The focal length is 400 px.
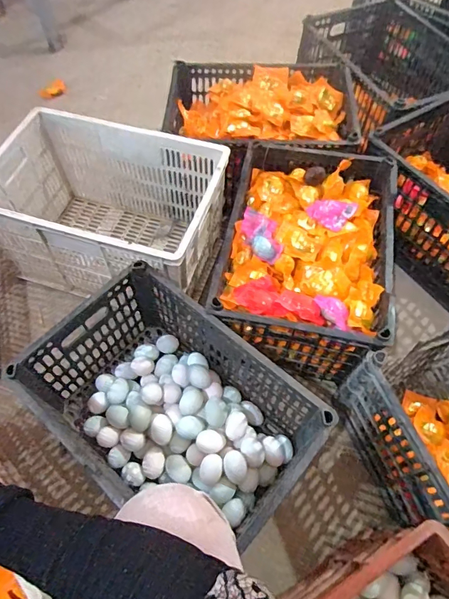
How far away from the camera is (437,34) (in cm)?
114.6

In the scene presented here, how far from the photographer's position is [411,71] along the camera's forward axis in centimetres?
124.9

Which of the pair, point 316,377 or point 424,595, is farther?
point 316,377

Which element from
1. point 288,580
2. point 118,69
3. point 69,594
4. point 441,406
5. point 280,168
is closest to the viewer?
point 69,594

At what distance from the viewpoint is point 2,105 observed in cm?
129.1

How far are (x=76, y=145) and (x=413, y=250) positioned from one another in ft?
2.763

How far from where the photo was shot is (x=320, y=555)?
68.1 centimetres

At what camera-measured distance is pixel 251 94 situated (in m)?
1.007

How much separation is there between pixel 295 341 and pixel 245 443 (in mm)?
205

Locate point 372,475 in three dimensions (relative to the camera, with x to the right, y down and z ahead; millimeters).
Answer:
(281, 336, 757)

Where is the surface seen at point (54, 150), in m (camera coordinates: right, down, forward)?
(-0.412, -0.360, 0.971)

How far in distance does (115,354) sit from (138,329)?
0.241 ft

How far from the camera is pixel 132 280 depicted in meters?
0.724

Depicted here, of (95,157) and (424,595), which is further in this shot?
(95,157)

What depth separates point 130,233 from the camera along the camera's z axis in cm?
105.6

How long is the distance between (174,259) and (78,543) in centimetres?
50.2

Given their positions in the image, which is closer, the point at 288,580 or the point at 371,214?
the point at 288,580

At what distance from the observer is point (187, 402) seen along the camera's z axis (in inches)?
28.38

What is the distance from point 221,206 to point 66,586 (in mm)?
800

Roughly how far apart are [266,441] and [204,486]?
13.3 centimetres

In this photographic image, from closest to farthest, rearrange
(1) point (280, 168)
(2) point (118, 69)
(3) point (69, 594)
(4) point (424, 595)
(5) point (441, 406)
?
(3) point (69, 594) < (4) point (424, 595) < (5) point (441, 406) < (1) point (280, 168) < (2) point (118, 69)

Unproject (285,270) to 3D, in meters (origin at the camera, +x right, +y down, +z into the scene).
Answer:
(0.115, -0.054, 0.766)

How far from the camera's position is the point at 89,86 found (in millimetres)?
1339
